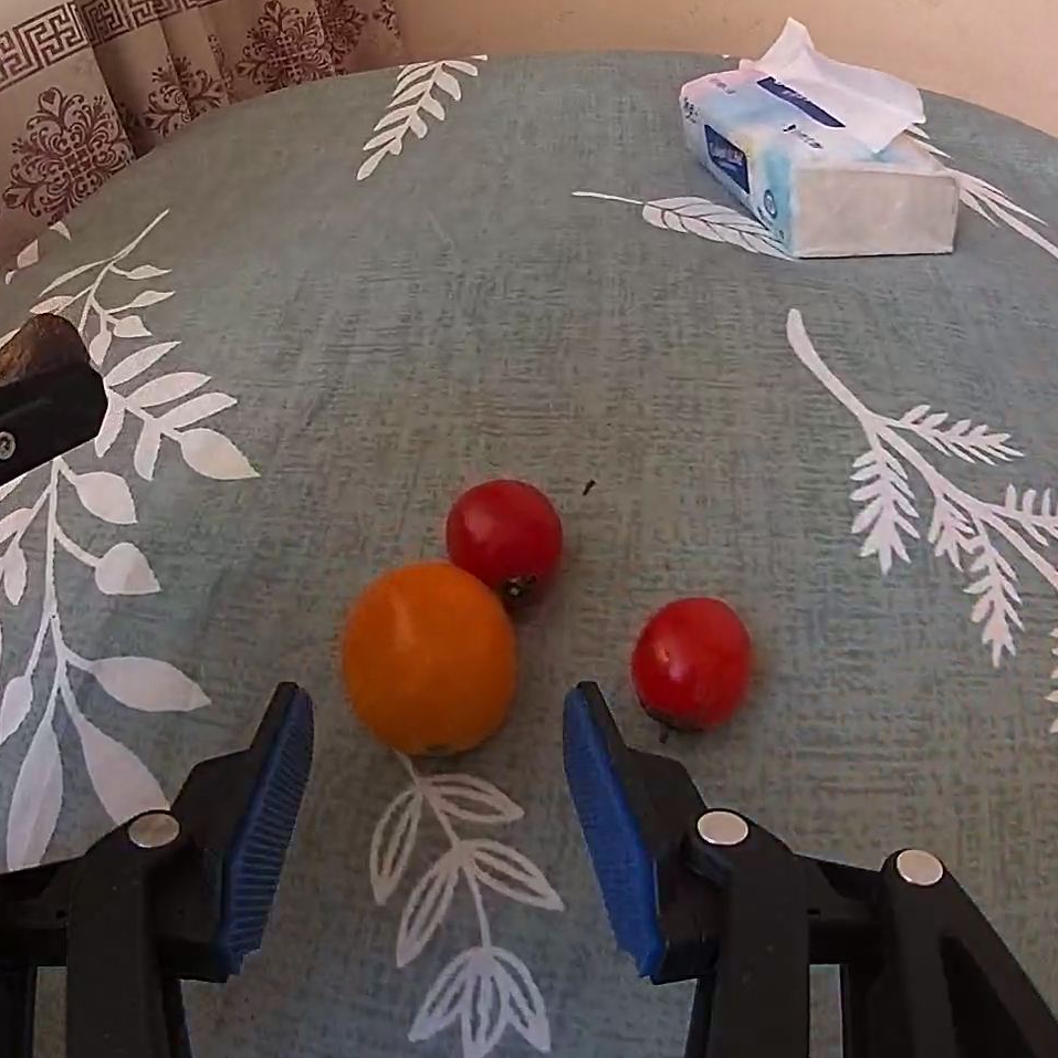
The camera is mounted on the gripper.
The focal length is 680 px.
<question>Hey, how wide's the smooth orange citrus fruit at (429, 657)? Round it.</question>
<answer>3cm</answer>
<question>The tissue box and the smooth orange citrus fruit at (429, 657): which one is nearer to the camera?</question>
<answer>the smooth orange citrus fruit</answer>
